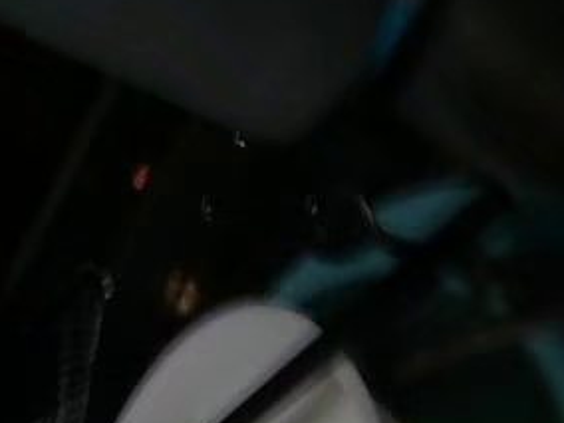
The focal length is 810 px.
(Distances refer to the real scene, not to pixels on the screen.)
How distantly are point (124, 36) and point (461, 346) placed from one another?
0.177 m

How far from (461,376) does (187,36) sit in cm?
17.5

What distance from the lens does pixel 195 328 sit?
0.232m

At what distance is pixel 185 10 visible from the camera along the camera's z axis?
292 mm

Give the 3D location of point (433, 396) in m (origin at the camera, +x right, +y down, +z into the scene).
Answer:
(0.034, 0.041, 0.183)

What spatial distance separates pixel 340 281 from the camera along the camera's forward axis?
9.49 inches

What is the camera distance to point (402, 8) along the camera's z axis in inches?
13.73

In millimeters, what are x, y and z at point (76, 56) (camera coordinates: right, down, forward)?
(-78, -59, 306)

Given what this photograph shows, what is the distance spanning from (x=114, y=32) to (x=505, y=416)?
19.9 centimetres

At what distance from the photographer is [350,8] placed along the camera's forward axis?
0.318m

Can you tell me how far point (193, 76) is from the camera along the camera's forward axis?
0.312 meters

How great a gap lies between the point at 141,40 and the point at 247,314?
128mm

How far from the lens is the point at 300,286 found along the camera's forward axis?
0.258 metres

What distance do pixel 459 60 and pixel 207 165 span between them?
14.7 centimetres

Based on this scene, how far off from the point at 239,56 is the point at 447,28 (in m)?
0.095

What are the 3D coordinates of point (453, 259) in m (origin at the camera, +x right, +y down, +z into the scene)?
(0.041, 0.011, 0.195)

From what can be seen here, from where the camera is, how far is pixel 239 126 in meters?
0.338

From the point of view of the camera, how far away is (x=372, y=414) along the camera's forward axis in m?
0.168
